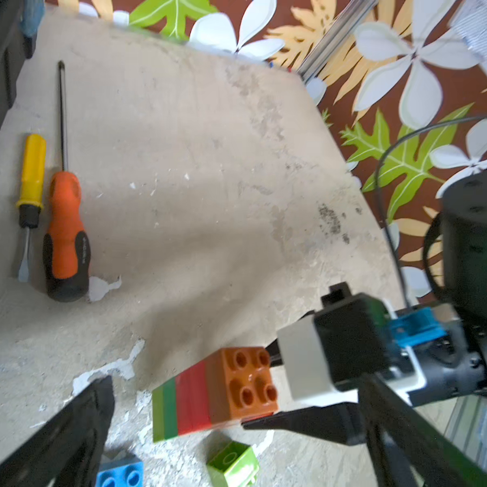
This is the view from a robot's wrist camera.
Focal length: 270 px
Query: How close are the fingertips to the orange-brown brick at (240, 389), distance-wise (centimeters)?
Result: around 4.6 cm
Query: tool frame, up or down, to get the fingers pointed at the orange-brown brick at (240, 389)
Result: down
